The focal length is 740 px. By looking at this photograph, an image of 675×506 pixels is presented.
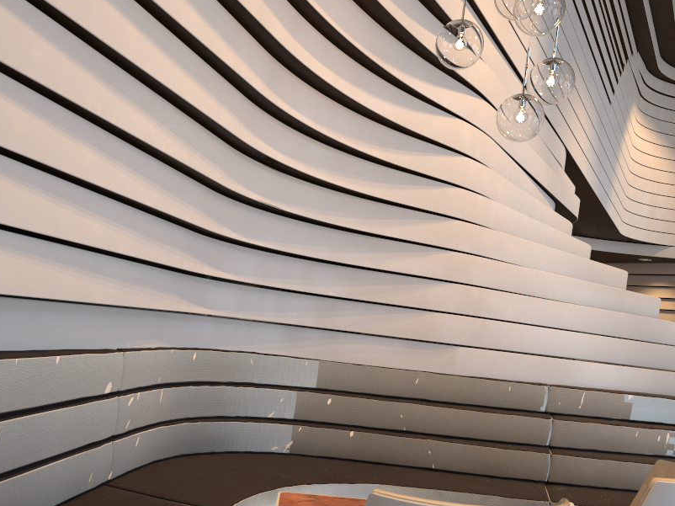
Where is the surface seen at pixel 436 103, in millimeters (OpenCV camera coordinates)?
(526, -788, 4107)

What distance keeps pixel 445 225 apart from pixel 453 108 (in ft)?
2.09

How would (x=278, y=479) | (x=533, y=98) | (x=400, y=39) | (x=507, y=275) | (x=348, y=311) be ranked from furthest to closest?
(x=507, y=275) → (x=348, y=311) → (x=400, y=39) → (x=278, y=479) → (x=533, y=98)

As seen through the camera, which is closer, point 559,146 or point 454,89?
point 454,89

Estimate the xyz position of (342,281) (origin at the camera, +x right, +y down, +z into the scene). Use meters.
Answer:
(0.03, 0.16, 4.07)

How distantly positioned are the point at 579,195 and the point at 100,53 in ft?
23.8

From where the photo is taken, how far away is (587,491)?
13.2 feet

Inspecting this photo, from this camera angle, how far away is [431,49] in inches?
152

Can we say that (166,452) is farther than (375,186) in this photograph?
No

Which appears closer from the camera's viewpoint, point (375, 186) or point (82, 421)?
point (82, 421)

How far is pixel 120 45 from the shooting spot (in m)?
2.17

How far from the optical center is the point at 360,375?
13.7 ft

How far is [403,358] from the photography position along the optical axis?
425cm

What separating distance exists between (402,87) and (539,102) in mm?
1277

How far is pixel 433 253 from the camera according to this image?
168 inches

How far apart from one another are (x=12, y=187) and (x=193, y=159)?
950mm

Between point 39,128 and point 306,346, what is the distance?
93.5 inches

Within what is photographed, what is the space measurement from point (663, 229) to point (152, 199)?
1028 cm

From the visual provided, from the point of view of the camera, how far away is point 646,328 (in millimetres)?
5286

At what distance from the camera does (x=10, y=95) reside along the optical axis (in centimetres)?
184

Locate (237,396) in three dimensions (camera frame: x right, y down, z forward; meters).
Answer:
(-0.52, 0.75, 3.83)

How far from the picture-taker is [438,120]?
4139 millimetres

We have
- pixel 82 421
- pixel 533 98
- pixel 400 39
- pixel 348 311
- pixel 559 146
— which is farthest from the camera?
pixel 559 146
